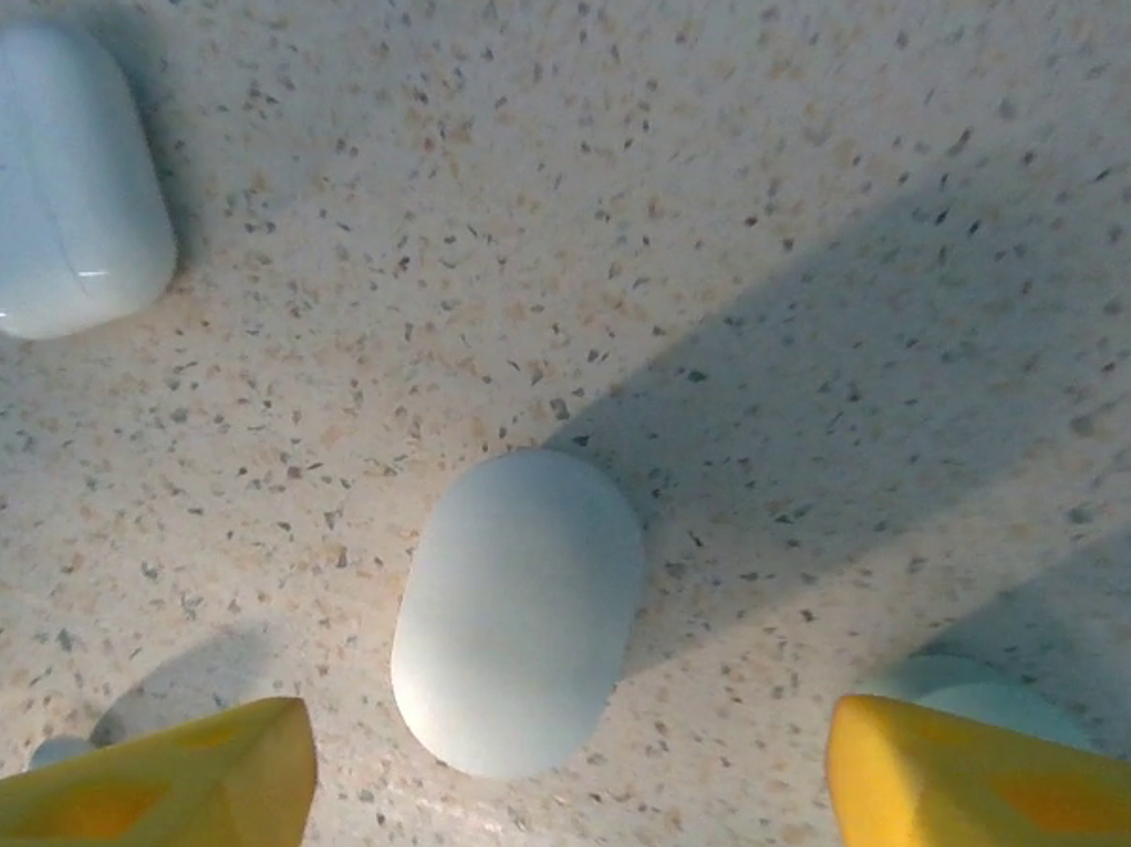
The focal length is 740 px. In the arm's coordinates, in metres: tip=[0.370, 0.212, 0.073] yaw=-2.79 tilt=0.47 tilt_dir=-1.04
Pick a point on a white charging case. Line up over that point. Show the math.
White charging case: at (61, 235)
Going straight down, the gripper lands at: (587, 664)
Error right in the image ≈ -0.100 m
Error up in the image ≈ 0.079 m
Image right, in the arm's axes = (cos(yaw), sin(yaw)) = (cos(-2.79), sin(-2.79)) = (-0.939, -0.344)
Image up, in the arm's axes = (-sin(yaw), cos(yaw)) = (0.344, -0.939)
Move = error right × image right + error up × image up = -0.100 × (-0.939, -0.344) + 0.079 × (0.344, -0.939) = (0.121, -0.040) m
Goal = tip + move = (0.370, 0.212) + (0.121, -0.040) = (0.491, 0.172) m
Length of the move = √(0.121² + (-0.040)²) = 0.127 m
Lined up before the move (within 0.02 m)? 0.127 ≥ 0.02, so no
